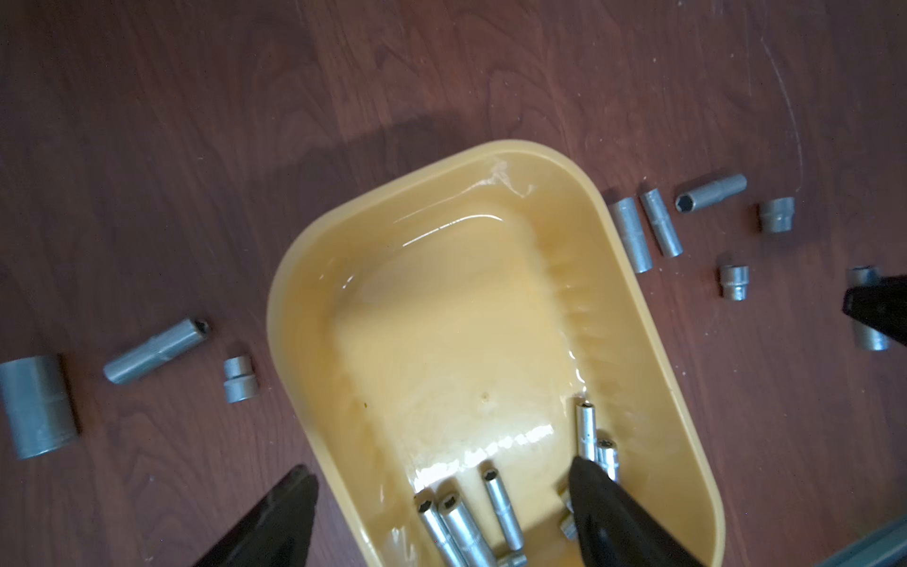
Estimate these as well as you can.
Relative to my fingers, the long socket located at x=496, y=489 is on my right.
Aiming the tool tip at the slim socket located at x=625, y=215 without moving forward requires 122 mm right and 32 mm up.
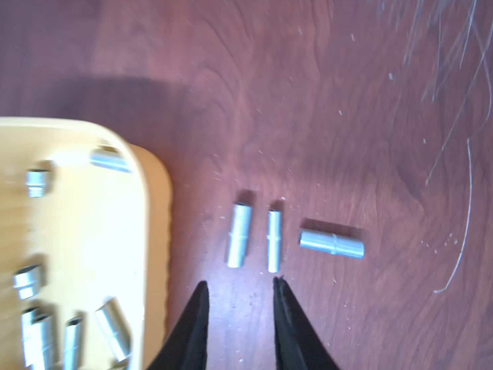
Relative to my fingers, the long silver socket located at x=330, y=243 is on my right.
